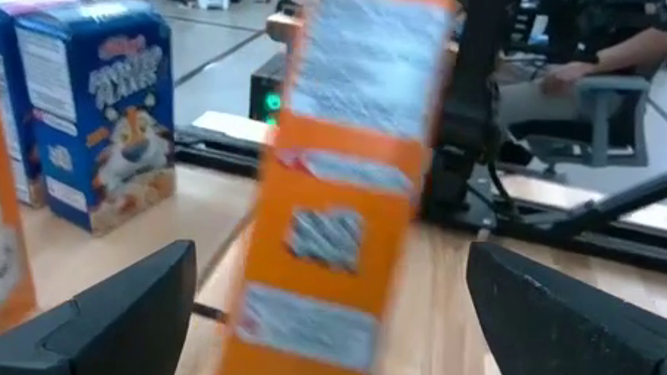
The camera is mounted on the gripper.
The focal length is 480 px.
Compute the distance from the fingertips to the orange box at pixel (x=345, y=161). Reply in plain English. Around 2.8 cm, I'd say.
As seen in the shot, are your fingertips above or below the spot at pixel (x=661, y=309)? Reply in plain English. The fingertips appear above the spot at pixel (x=661, y=309) in the shot.
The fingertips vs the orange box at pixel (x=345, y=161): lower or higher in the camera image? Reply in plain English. The fingertips are lower in the camera image.
